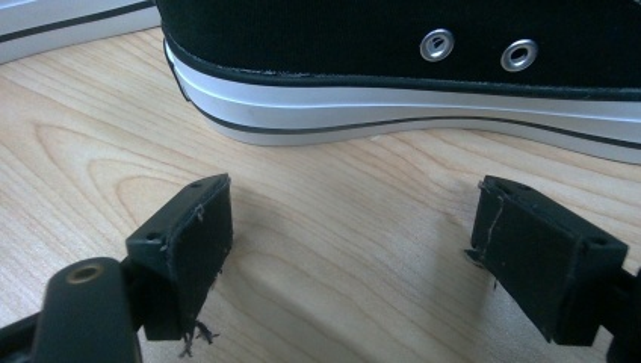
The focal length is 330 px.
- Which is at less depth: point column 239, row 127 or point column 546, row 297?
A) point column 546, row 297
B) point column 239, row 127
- A
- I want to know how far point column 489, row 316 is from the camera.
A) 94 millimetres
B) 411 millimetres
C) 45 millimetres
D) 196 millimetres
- A
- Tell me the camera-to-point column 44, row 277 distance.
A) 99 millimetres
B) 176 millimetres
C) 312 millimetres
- A
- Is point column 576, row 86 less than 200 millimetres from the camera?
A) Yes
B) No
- A
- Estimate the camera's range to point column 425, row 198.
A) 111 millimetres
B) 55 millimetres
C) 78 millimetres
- A
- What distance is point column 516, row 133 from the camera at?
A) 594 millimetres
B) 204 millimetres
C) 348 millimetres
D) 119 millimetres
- D
